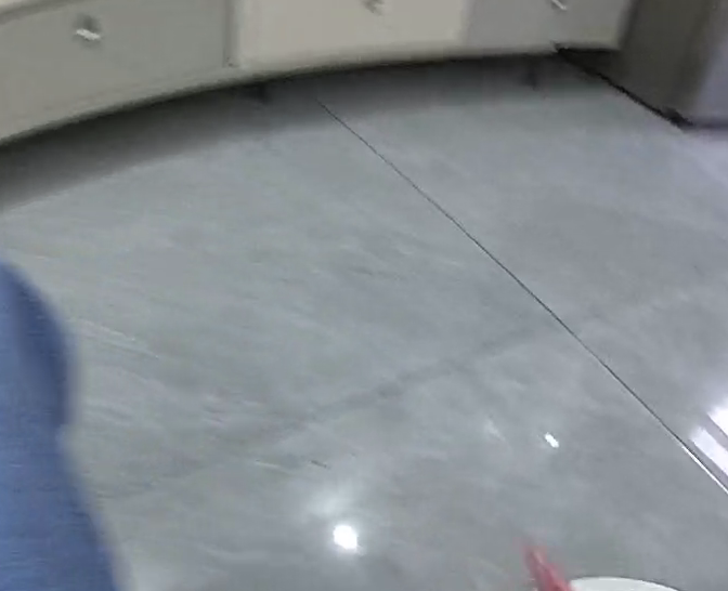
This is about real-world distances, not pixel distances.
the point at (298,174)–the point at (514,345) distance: 0.60 meters
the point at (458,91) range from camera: 1.75 meters
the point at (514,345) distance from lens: 0.97 meters
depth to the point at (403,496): 0.75 meters
